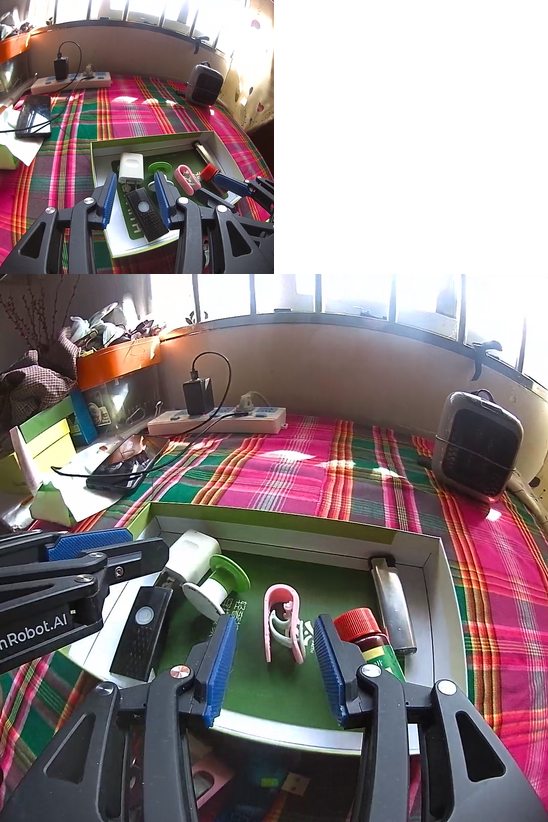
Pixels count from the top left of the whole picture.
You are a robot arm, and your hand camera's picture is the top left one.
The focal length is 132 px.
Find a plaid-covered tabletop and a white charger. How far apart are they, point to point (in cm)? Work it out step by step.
Plaid-covered tabletop: at (126, 115), depth ≈ 28.4 cm
White charger: at (131, 168), depth ≈ 17.4 cm
Offset in the image plane ≈ 9.3 cm
Depth offset = 28.4 − 17.4 = 11.0 cm
Straight-line distance = √(offset in the image plane² + depth offset²) = √(9.3² + 11.0²) = 14.4 cm
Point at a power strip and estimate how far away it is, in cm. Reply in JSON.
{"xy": [70, 82], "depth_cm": 31.8}
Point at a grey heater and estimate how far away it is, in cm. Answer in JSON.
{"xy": [204, 87], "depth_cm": 34.3}
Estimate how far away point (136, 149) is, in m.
0.211
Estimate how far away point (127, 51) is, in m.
0.421
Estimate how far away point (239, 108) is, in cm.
47.6
